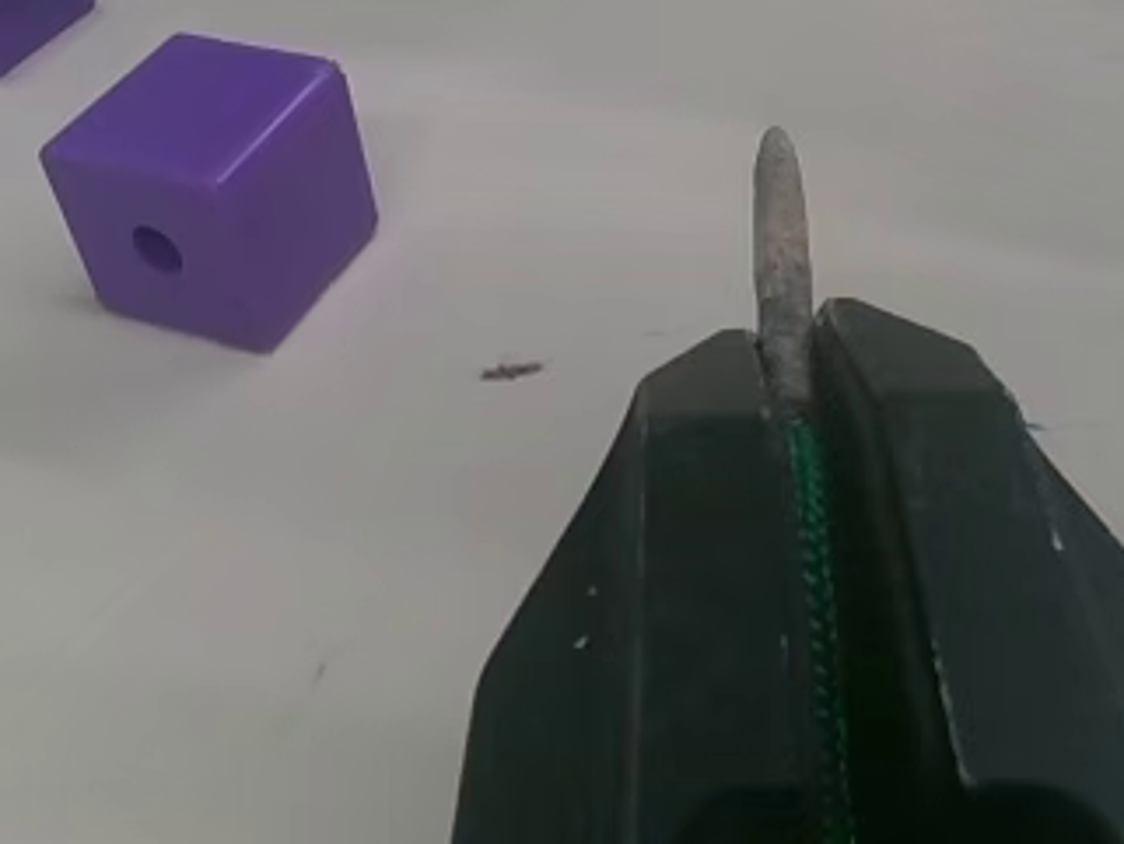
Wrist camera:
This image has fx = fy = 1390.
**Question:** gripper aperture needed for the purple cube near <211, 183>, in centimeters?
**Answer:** 4.5 cm

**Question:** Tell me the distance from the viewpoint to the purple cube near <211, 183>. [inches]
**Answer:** 6.7 in

